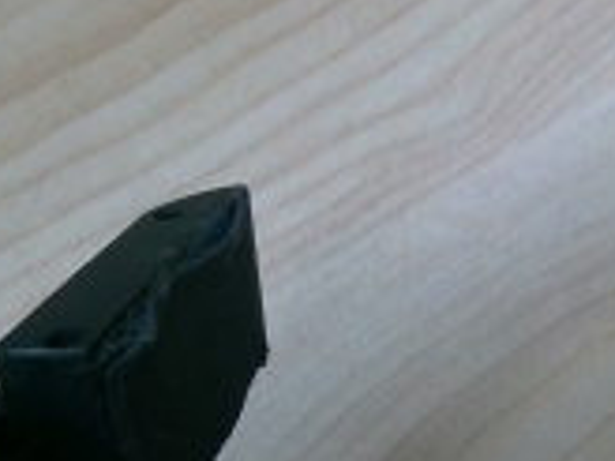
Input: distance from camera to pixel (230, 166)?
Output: Around 15.7cm.
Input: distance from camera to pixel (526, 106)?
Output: Around 14.8cm.
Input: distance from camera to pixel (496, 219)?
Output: Around 13.9cm.
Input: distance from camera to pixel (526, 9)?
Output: Around 15.8cm.
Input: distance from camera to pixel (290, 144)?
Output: Around 15.6cm.
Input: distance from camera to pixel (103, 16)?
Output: Around 18.0cm.
